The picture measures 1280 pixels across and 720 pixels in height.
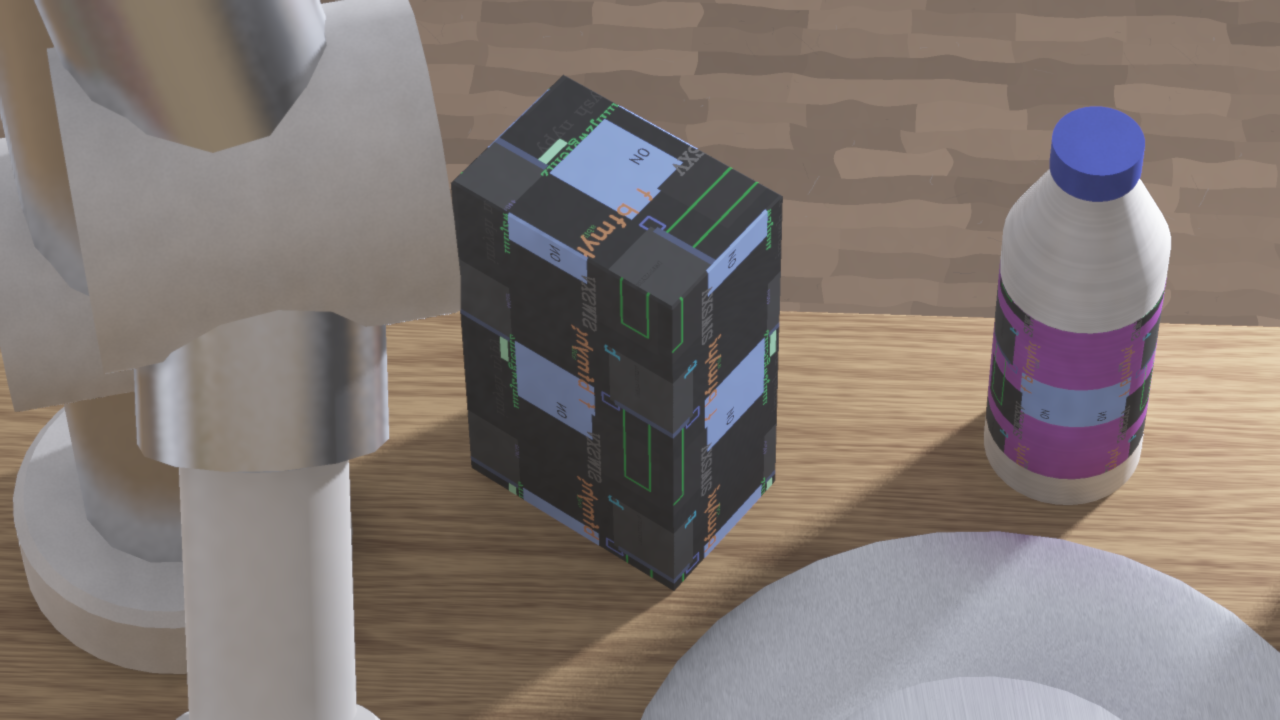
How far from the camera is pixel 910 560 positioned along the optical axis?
4.414 feet

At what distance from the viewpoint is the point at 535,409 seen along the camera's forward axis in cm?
133.3

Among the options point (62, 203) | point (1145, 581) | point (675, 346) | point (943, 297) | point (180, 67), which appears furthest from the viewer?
point (943, 297)

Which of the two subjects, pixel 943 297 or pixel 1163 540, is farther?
pixel 943 297

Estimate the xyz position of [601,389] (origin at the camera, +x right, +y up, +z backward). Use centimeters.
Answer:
(-1.3, -1.0, -129.6)

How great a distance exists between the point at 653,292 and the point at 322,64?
0.257 meters

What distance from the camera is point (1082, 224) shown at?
1.279 metres

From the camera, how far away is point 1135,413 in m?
1.352

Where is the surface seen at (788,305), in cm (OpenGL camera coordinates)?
(9.5, 3.5, -251.4)

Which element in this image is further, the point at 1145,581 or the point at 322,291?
the point at 1145,581

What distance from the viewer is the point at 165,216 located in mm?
990

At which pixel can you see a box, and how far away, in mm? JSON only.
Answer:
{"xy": [620, 328], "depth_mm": 1263}

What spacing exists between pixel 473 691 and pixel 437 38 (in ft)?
4.513

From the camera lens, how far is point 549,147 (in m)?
1.279

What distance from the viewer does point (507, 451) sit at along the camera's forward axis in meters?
1.365

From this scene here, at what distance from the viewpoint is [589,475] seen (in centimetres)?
133.9

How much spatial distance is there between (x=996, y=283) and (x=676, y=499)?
48.44 inches

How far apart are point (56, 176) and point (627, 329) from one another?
212mm
